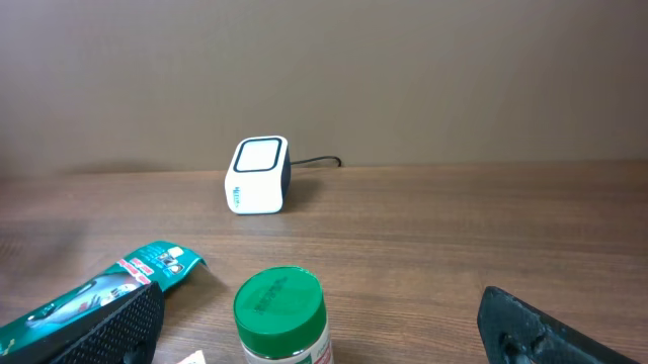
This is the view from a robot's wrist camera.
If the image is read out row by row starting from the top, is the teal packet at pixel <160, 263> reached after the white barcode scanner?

yes

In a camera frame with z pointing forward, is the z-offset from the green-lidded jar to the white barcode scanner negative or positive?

positive

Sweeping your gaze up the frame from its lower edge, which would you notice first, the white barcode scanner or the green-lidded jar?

the green-lidded jar

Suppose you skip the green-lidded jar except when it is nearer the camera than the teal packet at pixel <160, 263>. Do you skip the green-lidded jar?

no

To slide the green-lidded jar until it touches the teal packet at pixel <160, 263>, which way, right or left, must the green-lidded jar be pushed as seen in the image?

left

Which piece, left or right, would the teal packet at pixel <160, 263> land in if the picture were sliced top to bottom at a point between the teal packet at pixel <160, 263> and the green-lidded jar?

left

